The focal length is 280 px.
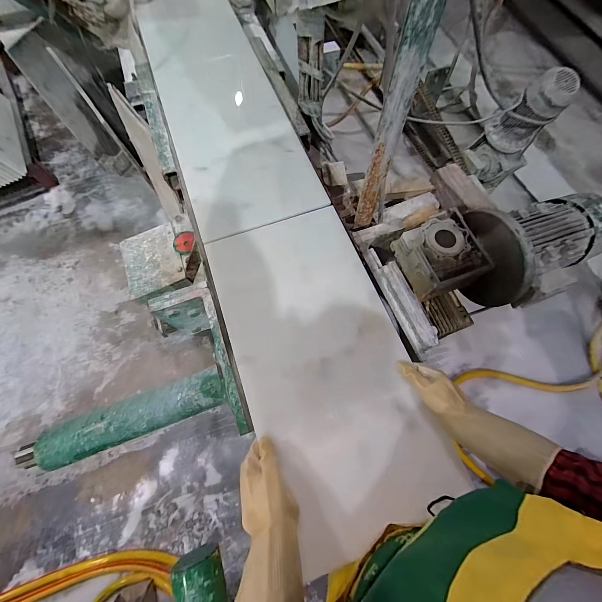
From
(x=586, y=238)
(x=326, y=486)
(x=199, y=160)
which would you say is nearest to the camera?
(x=326, y=486)

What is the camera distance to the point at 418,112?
153.3 centimetres

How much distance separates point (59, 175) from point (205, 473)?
181.7 cm

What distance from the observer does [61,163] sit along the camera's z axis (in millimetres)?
1633

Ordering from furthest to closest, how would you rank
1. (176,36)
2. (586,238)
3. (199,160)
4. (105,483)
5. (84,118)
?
(84,118)
(105,483)
(176,36)
(199,160)
(586,238)

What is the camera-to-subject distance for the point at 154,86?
782 mm

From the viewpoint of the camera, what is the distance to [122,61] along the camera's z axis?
925mm

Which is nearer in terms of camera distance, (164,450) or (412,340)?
(412,340)

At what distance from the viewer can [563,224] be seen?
1.660 feet

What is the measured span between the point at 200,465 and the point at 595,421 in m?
1.64

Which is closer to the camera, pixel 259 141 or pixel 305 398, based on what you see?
pixel 305 398

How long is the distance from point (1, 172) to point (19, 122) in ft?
1.04

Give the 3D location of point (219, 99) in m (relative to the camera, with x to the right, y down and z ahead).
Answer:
(-0.221, -0.550, 0.753)

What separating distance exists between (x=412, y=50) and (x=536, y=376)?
1.44 meters

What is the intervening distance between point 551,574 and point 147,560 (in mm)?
1363

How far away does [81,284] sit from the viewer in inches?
55.24

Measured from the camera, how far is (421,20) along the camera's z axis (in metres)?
0.33

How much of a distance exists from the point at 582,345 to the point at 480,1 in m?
1.83

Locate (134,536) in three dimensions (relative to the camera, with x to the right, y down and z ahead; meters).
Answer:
(-0.622, 0.883, 1.036)

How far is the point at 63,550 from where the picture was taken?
101.4 cm

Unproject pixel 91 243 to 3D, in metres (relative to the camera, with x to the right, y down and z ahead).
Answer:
(-1.119, -0.308, 1.476)

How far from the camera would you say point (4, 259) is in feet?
4.69

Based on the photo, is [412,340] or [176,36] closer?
[412,340]
